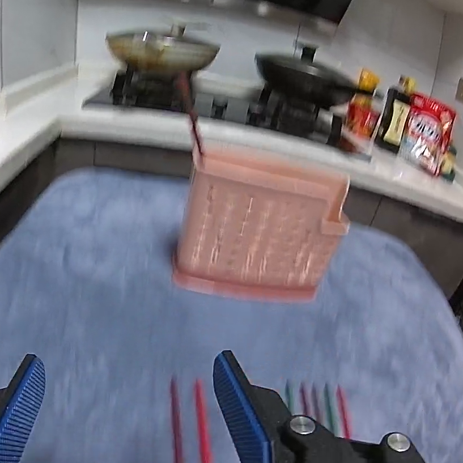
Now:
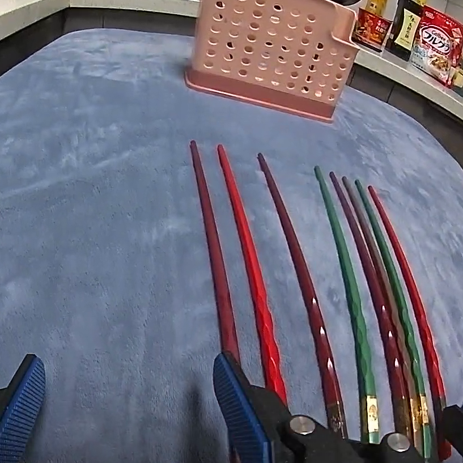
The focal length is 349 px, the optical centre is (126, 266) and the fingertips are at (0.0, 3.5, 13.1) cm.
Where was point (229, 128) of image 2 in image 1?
[209, 341]
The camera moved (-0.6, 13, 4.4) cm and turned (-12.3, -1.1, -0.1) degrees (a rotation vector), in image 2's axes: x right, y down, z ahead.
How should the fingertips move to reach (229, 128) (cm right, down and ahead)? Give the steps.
In image 1: (209, 341)
Lens distortion: too large to triangulate
Estimated depth ≈ 29.0 cm
Right of the camera ≈ 9.3 cm
Down from the camera ≈ -12.5 cm
From the fingertips = (right, down, depth) - fingertips = (9.3, -12.5, 29.0) - (0.0, 3.5, 13.1) = (9.3, -16.0, 15.9) cm
Is that point where the fingertips would close? no
